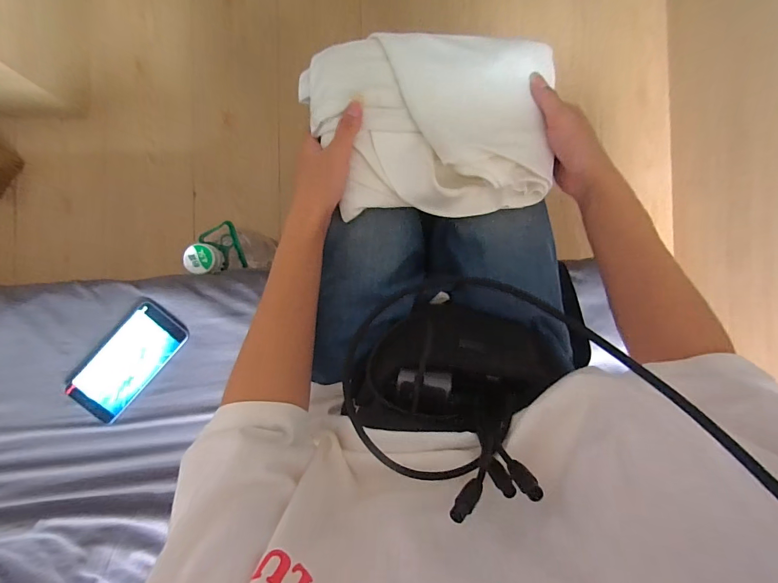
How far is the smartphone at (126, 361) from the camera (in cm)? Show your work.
Opposite edges: (170, 313), (82, 407)
Physical size across the view ≈ 18.1 cm
Size in pixels = √((170 − 82)² + (407 − 313)²) = 129 px
Focal length ≈ 360 px
Depth = focal length × physical size / size in pixels = 360 × 18.1 / 129 = 50.5 cm
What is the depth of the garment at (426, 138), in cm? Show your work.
Opposite edges: (299, 83), (555, 83)
Physical size across the view ≈ 26.7 cm
Size in pixels = 555 − 299 = 256 px
Depth = focal length × physical size / size in pixels = 360 × 26.7 / 256 = 37.5 cm
